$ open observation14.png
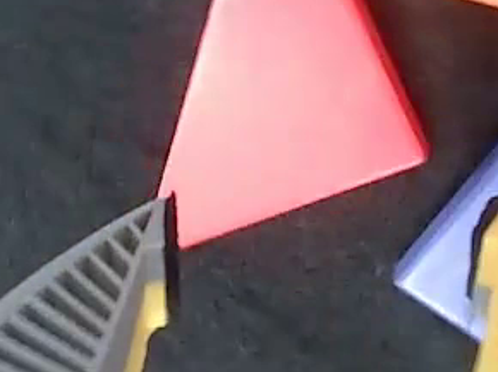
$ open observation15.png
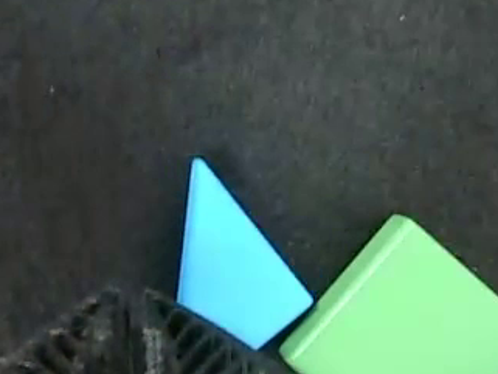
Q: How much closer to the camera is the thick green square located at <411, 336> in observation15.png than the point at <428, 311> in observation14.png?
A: 26 millimeters
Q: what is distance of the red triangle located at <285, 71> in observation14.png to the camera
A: ~154 millimeters
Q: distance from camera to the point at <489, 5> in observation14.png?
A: ~138 millimeters
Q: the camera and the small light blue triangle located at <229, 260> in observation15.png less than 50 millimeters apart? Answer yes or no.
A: no
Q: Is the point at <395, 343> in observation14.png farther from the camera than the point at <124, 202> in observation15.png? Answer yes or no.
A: yes
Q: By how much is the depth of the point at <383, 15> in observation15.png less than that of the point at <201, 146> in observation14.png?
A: 28 millimeters
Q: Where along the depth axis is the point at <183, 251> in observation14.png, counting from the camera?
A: ~177 millimeters
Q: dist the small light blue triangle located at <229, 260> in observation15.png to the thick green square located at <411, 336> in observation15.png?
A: ~38 millimeters
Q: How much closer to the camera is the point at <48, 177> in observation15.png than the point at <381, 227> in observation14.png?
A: 28 millimeters
